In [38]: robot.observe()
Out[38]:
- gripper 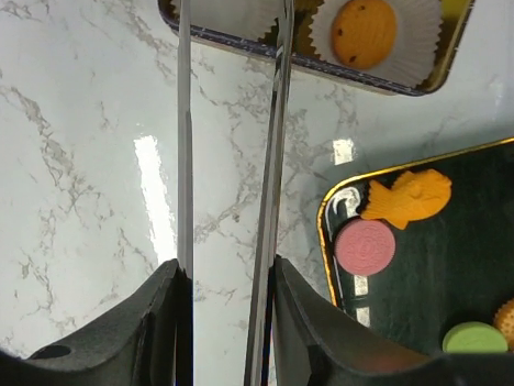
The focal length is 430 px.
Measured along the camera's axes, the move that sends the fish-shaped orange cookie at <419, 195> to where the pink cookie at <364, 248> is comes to 1.3 inches left, 1.5 inches down and 0.8 inches forward.
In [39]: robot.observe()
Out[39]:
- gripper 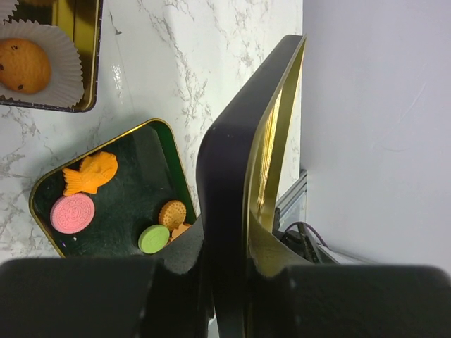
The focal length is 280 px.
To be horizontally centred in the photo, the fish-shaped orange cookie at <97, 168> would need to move right.
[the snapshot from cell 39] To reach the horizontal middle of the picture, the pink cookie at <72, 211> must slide right.
